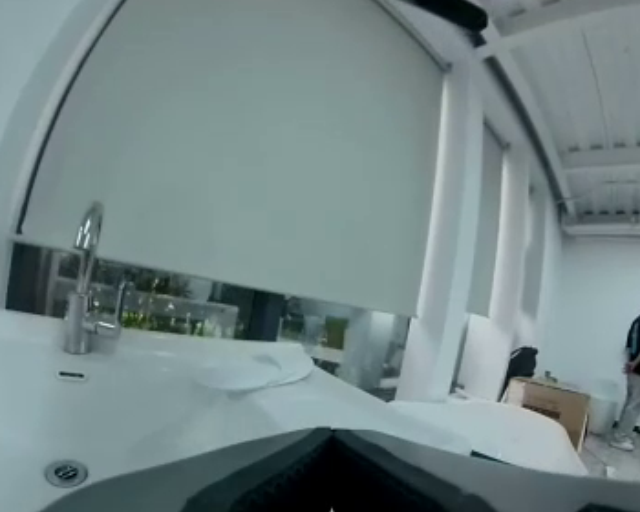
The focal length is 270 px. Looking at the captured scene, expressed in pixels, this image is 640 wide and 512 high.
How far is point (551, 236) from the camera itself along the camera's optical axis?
8.504 ft

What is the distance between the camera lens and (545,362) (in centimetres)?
282.9

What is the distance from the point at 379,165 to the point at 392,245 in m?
0.359

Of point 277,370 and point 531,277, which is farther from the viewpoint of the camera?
point 531,277

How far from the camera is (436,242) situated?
1375mm

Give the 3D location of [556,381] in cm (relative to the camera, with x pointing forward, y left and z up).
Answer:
(185.8, -215.4, -107.2)

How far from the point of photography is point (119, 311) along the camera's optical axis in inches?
16.64

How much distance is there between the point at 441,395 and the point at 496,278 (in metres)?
1.215

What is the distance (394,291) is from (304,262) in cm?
50.1

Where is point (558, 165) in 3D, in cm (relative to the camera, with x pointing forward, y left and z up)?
(229.9, -244.1, 101.8)

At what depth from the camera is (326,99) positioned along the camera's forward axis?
1.015 metres

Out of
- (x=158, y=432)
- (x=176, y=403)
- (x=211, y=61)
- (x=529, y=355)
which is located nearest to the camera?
(x=158, y=432)

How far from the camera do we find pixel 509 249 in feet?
6.429

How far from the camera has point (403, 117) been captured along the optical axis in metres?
1.290

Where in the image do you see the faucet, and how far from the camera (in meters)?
(85, 278), 0.395 meters

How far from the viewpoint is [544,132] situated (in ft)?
6.497

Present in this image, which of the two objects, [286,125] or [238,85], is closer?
[238,85]

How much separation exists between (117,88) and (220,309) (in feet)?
2.633
